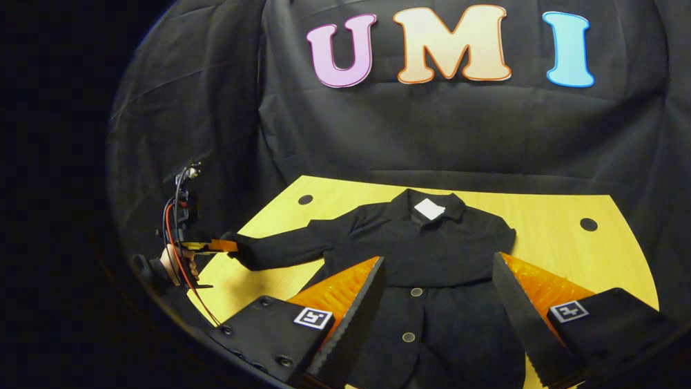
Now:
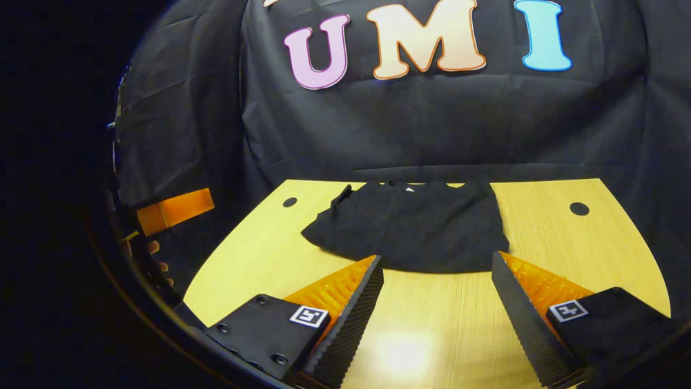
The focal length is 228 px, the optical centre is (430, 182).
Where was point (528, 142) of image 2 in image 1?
[544, 155]
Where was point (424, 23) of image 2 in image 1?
[452, 29]
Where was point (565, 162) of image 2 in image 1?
[578, 175]
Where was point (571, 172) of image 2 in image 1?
[583, 186]
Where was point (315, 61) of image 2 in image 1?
[338, 59]
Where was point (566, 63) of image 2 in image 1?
[589, 80]
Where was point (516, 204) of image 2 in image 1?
[529, 216]
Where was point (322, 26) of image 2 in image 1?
[346, 24]
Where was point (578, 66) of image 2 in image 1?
[601, 84]
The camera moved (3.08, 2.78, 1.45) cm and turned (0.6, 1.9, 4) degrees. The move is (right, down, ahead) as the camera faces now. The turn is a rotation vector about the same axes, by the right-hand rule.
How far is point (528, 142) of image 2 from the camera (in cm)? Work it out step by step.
Match in image 1: (544, 155)
Lens distortion: too large to triangulate
Estimated depth ≈ 73.6 cm
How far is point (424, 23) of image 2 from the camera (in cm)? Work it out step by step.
Match in image 1: (452, 29)
Lens distortion: too large to triangulate
Estimated depth ≈ 55.2 cm
